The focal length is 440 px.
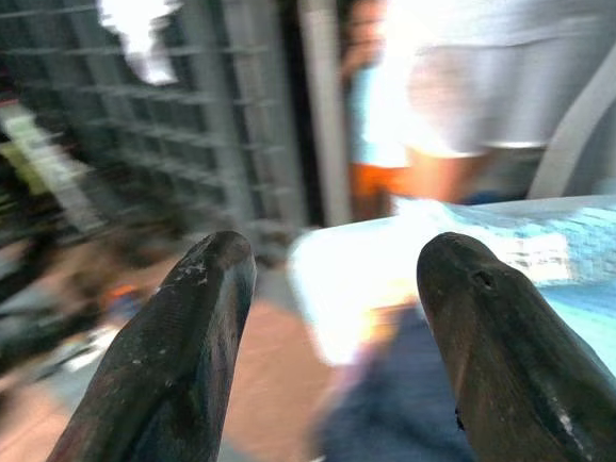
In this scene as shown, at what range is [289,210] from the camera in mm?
1186

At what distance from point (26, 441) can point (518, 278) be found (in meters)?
1.168

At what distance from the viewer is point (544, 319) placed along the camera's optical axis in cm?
6.6

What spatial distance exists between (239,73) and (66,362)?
0.847 meters

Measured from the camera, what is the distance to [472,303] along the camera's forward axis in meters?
0.074

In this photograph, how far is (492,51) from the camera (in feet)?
1.984

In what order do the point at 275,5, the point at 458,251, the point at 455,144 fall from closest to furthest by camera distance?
the point at 458,251 → the point at 455,144 → the point at 275,5

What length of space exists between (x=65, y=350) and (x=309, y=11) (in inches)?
40.71

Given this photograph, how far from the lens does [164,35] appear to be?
3.573 ft

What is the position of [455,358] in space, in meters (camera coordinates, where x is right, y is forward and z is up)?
(0.026, 0.077, -0.022)

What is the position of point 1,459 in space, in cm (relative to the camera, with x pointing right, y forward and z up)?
(-64.3, 91.2, -48.0)

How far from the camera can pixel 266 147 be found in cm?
112.9

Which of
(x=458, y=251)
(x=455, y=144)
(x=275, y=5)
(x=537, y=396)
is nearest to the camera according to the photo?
(x=537, y=396)

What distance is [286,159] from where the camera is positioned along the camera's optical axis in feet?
3.560

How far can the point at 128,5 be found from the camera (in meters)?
1.032

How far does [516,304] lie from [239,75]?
107.7 centimetres

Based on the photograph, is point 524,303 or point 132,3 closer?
point 524,303

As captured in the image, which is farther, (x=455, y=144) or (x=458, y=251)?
(x=455, y=144)

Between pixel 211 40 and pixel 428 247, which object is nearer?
pixel 428 247

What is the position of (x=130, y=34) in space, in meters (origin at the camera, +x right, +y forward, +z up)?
(-0.451, 1.089, 0.501)

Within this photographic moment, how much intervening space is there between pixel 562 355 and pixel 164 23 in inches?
47.18

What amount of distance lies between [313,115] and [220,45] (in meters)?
0.279

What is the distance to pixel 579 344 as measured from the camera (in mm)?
63
